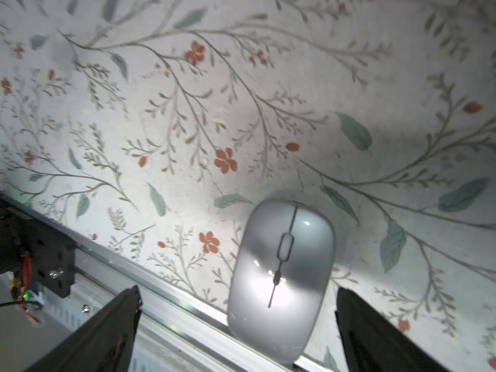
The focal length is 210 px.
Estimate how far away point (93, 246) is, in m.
0.223
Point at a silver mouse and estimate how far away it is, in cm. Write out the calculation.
Pixel: (284, 262)
Edge pixels: (260, 351), (300, 203)
Size in the image = √((300 - 260)² + (351 - 203)²) = 153 px
Actual size ≈ 9.7 cm
Depth = focal length · actual size / size in the image = 210 · 9.7 / 153 = 13.3 cm
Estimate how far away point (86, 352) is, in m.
0.060
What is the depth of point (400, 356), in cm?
6.5
